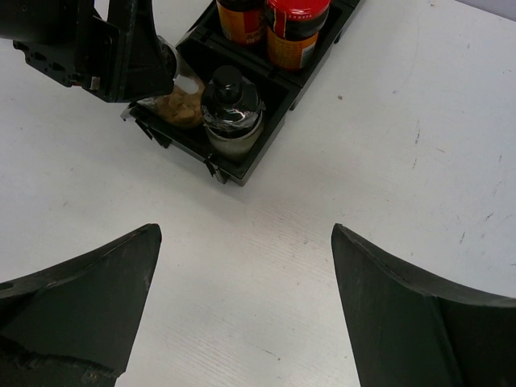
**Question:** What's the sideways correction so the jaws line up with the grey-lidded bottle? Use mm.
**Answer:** left: 19

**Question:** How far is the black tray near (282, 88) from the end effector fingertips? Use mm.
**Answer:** 233

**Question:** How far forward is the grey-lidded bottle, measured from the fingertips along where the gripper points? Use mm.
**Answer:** 163

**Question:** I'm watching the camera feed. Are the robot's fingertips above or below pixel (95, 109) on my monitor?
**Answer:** below

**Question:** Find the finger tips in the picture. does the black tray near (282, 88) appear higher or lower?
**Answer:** higher

